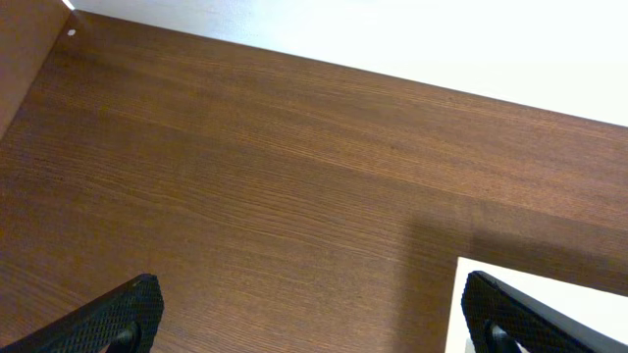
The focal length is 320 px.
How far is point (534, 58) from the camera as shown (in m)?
0.358

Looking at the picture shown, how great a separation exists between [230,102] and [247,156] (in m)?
0.083

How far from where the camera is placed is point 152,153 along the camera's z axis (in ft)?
1.348

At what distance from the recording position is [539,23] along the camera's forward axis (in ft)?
1.033

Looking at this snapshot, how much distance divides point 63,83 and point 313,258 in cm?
41.7

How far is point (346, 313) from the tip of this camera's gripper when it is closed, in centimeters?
29.7

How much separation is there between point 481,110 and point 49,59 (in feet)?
2.003

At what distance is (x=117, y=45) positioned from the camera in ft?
1.489

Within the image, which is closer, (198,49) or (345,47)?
(345,47)

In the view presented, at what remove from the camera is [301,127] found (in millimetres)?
426

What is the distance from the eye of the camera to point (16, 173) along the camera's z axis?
1.310 feet

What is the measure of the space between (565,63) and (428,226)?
241 mm

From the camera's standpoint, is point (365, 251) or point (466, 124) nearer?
point (365, 251)

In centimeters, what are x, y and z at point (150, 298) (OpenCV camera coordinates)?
(-4.7, 3.4, 9.0)

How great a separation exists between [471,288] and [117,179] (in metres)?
0.428

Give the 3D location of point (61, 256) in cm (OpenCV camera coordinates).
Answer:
(-30.1, 9.4, 37.3)

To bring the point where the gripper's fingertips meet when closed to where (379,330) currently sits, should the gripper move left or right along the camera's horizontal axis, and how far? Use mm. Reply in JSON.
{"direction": "right", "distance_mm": 74}

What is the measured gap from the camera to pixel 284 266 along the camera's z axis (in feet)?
1.234

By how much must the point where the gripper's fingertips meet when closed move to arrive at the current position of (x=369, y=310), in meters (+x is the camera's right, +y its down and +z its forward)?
(0.063, 0.119, 0.270)

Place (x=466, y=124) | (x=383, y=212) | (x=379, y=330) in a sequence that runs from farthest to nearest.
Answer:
(x=466, y=124)
(x=383, y=212)
(x=379, y=330)

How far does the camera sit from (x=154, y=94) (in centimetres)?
43.4

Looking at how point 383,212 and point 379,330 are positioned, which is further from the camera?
point 383,212

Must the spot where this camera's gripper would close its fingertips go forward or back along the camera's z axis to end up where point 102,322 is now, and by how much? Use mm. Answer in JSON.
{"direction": "back", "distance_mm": 26}

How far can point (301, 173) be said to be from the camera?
1.339 feet

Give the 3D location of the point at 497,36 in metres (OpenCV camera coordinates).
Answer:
(0.197, -0.153, 0.342)

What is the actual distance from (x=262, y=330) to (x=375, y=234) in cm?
17.1

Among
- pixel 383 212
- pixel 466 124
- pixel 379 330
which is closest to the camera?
pixel 379 330
